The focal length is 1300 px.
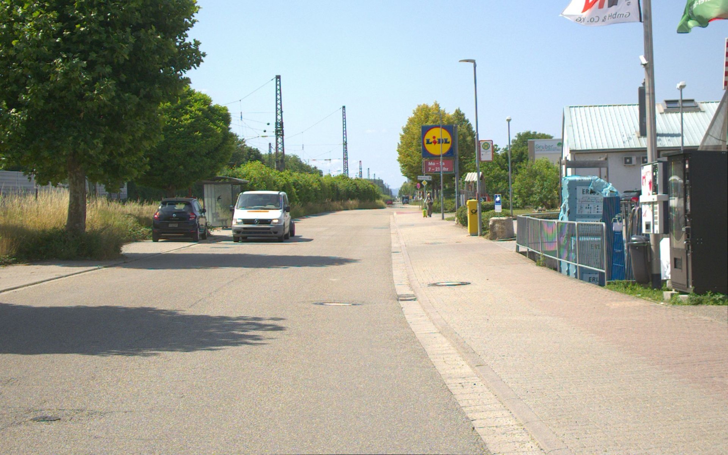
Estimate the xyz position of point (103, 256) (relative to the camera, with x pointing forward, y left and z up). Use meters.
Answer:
(33.49, 6.66, -0.86)

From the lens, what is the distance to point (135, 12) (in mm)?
32227

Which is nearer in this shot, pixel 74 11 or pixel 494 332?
pixel 494 332

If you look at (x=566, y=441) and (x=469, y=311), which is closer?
(x=566, y=441)

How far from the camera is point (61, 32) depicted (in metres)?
31.2

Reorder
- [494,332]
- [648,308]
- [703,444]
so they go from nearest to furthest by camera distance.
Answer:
[703,444] → [494,332] → [648,308]

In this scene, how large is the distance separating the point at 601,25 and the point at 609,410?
1185 cm

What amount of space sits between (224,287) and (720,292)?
9599 millimetres

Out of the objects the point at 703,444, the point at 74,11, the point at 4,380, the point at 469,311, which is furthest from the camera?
the point at 74,11

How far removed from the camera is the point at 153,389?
10774 millimetres

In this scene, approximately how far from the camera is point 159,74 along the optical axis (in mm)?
34047

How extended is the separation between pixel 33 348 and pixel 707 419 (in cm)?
778

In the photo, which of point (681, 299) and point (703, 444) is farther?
point (681, 299)

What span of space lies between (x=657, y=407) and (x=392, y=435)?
79.0 inches

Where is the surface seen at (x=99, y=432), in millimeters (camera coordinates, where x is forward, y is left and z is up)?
(8703, 1752, -1398)

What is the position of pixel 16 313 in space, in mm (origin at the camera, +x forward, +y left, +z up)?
(18096, 4813, -1255)

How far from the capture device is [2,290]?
2196 centimetres

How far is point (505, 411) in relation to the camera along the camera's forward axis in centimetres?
954

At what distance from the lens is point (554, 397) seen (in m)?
9.94

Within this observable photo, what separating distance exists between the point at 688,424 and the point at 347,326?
26.9 feet

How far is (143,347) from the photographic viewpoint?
46.0 feet

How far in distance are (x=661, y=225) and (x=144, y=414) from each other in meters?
11.3

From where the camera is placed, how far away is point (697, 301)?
55.4 feet
